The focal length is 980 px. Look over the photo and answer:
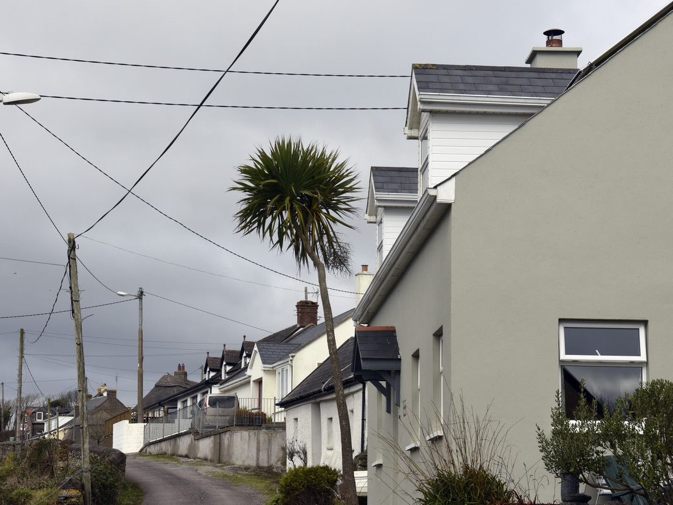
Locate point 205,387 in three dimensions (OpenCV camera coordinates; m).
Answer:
(-8.47, 8.72, 63.71)

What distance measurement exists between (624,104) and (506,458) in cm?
434

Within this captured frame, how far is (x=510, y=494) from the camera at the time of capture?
9.64m

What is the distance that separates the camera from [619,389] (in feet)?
35.6

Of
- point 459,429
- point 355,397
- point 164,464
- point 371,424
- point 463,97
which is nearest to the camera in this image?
point 459,429

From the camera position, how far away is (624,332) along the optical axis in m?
11.0

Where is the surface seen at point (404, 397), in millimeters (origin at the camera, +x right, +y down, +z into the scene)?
(1047, 2239, 15067)

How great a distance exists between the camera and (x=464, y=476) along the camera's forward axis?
9.72 metres

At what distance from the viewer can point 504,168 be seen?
11256mm

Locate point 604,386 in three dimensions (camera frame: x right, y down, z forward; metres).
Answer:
(3.01, 1.51, 10.86)

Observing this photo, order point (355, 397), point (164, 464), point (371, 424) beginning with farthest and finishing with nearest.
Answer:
point (164, 464) > point (355, 397) > point (371, 424)

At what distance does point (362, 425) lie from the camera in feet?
81.7

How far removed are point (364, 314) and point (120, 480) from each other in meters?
10.9

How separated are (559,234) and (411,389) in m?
4.31

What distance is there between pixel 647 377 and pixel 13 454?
21.8 m

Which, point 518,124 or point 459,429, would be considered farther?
point 518,124

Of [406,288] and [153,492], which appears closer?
[406,288]

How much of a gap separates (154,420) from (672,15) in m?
50.7

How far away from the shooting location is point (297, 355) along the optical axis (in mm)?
42823

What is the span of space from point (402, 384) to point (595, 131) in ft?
18.5

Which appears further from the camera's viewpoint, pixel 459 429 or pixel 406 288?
pixel 406 288

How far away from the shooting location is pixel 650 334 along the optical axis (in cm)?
1086

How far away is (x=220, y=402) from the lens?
55.4 metres
